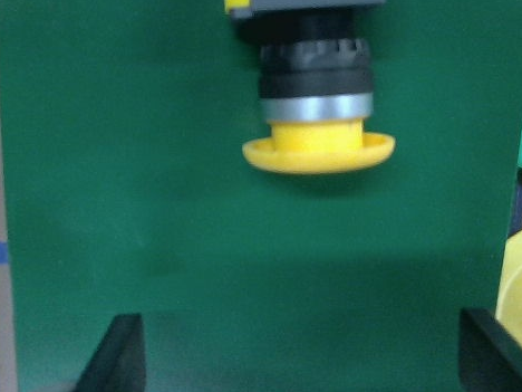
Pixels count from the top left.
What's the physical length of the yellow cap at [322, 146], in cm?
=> 4.1 centimetres
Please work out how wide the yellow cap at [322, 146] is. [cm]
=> 1.3 centimetres
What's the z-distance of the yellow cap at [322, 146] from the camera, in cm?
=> 12.9 centimetres
